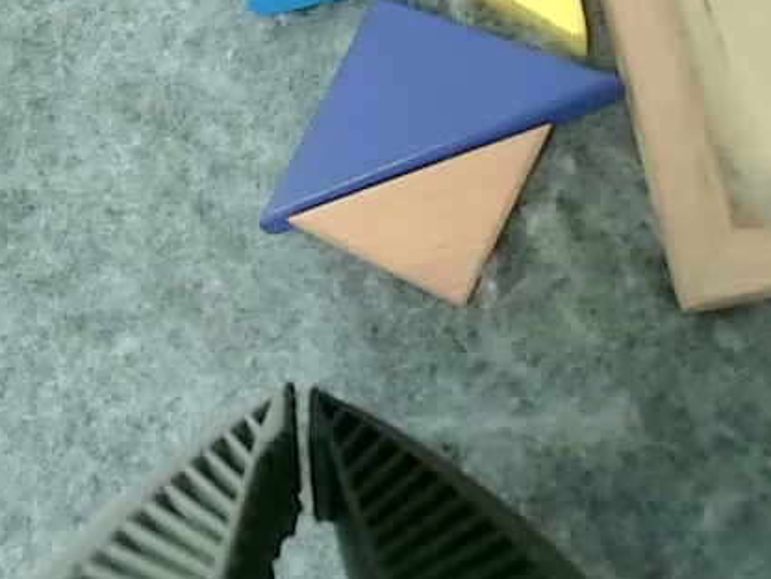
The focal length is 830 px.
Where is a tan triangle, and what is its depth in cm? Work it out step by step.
Position in the image: (432, 219)
Edge pixels: (419, 169), (465, 300)
Apparent size = √((465 - 419)² + (300 - 169)²) = 139 px
Actual size ≈ 2.4 cm
Distance = focal length × actual size / apparent size = 830 × 2.4 / 139 = 14.3 cm
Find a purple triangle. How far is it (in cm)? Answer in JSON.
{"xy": [425, 99], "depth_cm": 14.4}
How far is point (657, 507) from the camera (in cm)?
13.2
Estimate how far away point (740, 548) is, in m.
0.128
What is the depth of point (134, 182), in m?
0.169
